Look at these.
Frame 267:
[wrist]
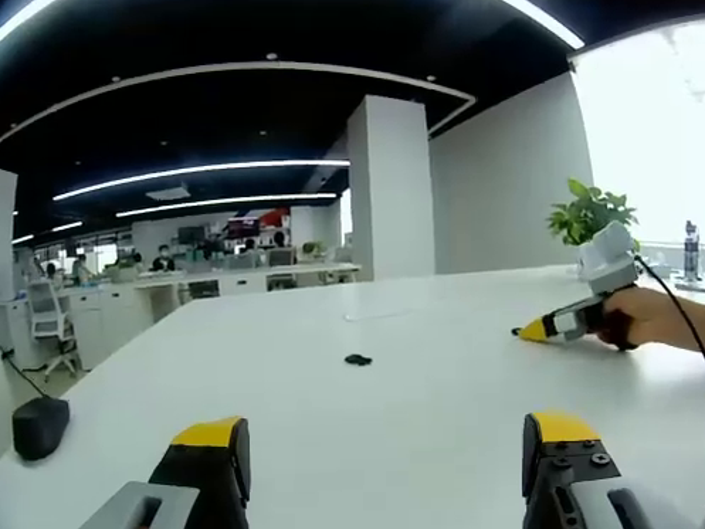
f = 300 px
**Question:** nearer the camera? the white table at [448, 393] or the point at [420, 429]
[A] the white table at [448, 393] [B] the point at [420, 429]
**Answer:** [B] the point at [420, 429]

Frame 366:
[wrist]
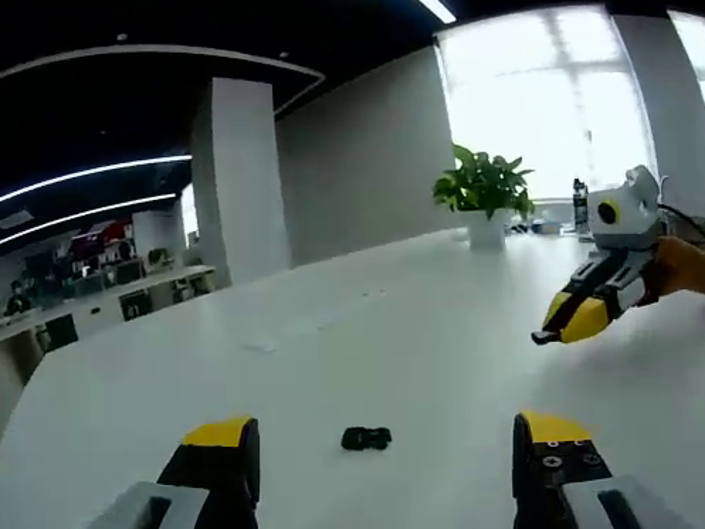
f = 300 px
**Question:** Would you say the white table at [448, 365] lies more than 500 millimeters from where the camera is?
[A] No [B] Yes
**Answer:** [A] No

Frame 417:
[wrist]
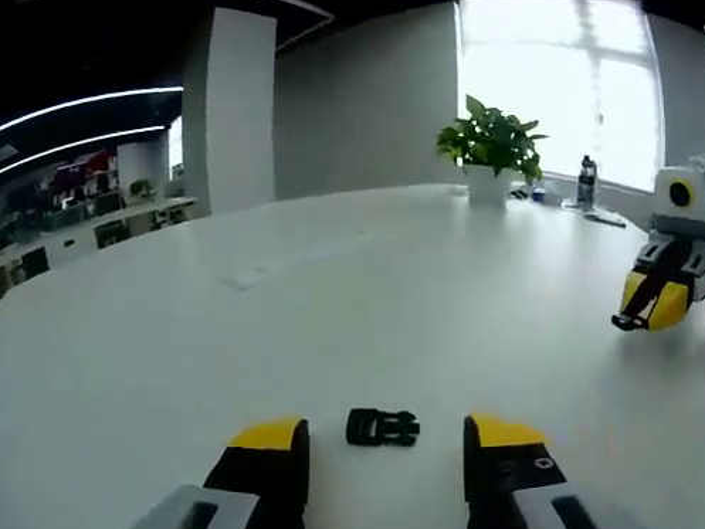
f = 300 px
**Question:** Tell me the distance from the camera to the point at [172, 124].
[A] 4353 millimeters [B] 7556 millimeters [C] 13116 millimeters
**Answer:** [A] 4353 millimeters

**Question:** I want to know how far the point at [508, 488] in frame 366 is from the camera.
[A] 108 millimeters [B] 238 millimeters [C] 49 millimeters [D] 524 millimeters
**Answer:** [A] 108 millimeters

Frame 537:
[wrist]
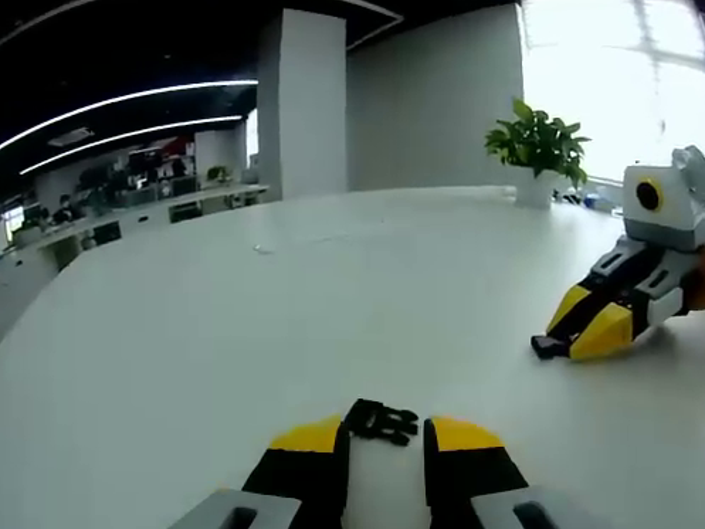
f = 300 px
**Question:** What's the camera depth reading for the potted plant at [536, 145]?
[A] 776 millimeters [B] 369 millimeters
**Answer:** [A] 776 millimeters

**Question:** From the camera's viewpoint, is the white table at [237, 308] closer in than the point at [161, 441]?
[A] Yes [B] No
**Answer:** [B] No

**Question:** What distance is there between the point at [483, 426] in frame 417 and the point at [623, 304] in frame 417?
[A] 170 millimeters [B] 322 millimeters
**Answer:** [A] 170 millimeters

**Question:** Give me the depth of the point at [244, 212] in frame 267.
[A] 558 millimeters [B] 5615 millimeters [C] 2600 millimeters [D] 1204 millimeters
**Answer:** [B] 5615 millimeters

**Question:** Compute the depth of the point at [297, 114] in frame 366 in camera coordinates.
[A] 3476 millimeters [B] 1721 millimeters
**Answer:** [A] 3476 millimeters

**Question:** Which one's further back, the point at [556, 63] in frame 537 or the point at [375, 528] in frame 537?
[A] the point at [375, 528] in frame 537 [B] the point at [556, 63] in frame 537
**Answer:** [B] the point at [556, 63] in frame 537

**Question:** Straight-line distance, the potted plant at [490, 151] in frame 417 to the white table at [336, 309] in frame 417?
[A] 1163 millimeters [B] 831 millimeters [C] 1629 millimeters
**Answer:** [B] 831 millimeters

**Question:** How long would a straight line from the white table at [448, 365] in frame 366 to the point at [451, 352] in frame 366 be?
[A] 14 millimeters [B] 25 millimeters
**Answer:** [B] 25 millimeters

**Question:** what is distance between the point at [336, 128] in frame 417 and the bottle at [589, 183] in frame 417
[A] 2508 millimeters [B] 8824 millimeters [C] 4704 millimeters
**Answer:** [A] 2508 millimeters

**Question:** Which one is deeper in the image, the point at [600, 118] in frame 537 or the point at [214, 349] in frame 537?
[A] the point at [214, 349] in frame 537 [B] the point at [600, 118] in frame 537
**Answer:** [B] the point at [600, 118] in frame 537

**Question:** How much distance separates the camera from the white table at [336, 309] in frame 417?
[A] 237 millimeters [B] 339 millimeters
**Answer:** [A] 237 millimeters

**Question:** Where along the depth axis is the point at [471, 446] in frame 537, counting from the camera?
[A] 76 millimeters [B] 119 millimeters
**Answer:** [A] 76 millimeters

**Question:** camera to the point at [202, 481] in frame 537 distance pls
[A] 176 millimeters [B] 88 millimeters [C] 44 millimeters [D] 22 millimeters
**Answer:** [B] 88 millimeters

